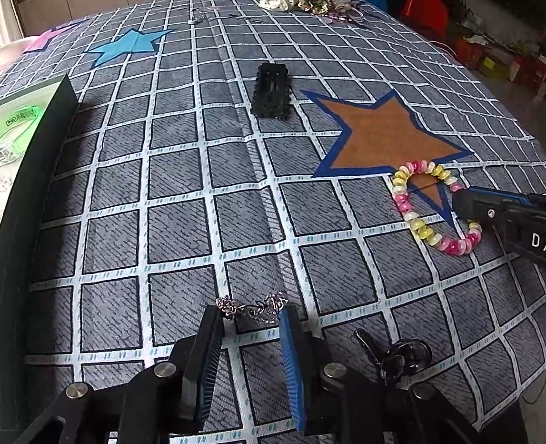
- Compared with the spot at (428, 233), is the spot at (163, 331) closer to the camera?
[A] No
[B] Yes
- [B] Yes
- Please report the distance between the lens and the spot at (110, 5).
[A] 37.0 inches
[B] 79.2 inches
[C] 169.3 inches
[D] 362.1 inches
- [A] 37.0 inches
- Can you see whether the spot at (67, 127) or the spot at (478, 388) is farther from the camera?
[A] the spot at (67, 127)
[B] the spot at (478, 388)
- [A] the spot at (67, 127)
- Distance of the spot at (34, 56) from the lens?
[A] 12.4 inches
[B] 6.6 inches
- [A] 12.4 inches
